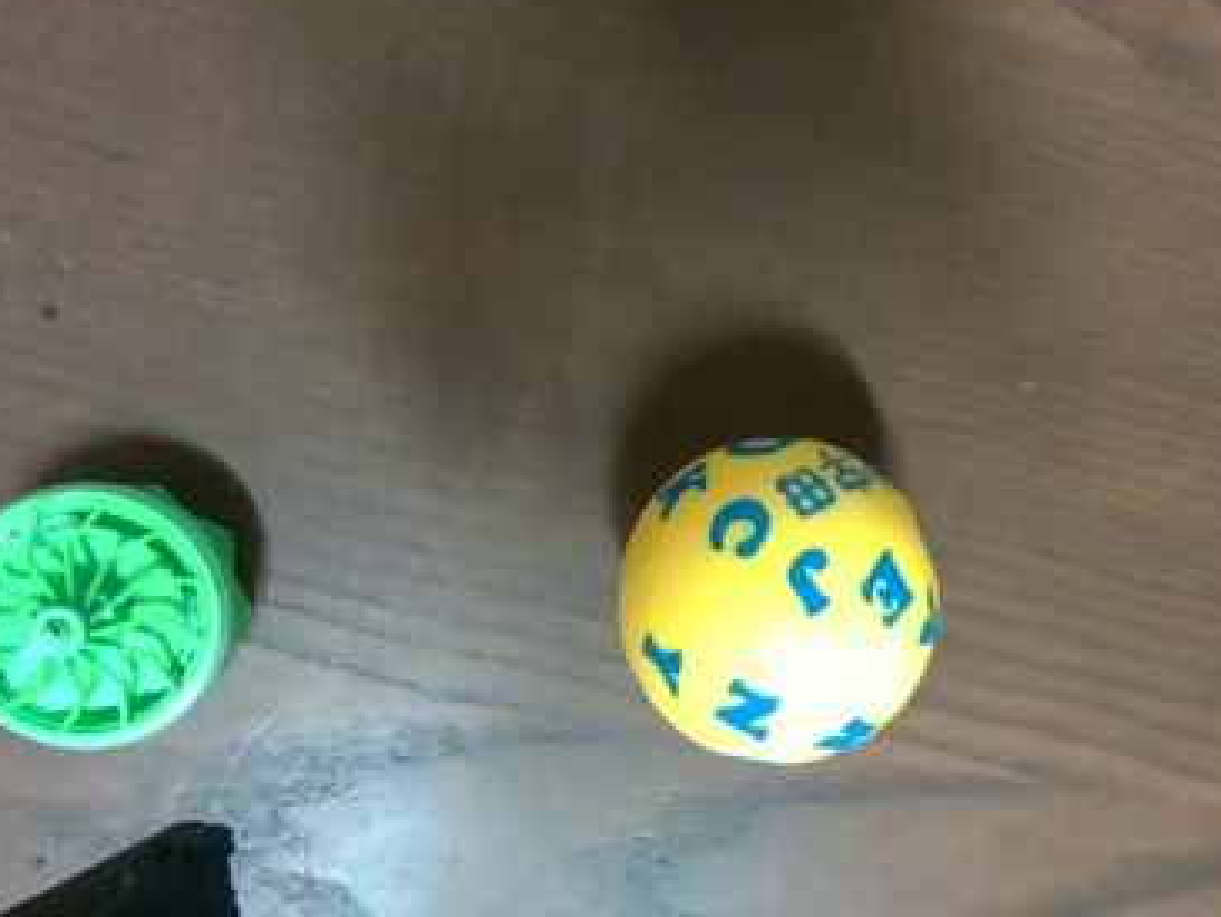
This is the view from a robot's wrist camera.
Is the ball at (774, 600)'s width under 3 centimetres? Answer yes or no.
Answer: No
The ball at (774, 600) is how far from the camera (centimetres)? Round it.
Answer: That's 20 centimetres.
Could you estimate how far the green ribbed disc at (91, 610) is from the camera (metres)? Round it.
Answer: The depth is 0.21 metres.
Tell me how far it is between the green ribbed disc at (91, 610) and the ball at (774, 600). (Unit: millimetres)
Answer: It comes to 130 millimetres.
